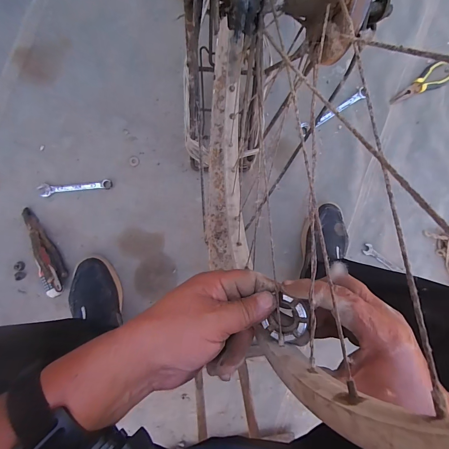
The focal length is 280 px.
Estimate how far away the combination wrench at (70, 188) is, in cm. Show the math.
Opposite edges: (38, 191), (112, 185)
True span across the view ≈ 16.2 cm
Apparent span = √((112 - 38)² + (191 - 185)²) = 74 px
Distance from the camera = focal length · true span / apparent span = 280 · 16.2 / 74 = 61.3 cm
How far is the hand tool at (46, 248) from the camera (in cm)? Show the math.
Opposite edges: (25, 207), (59, 295)
True span across the view ≈ 20.0 cm
Apparent span = √((59 - 25)² + (295 - 207)²) = 94 px
Distance from the camera = focal length · true span / apparent span = 280 · 20.0 / 94 = 59.6 cm
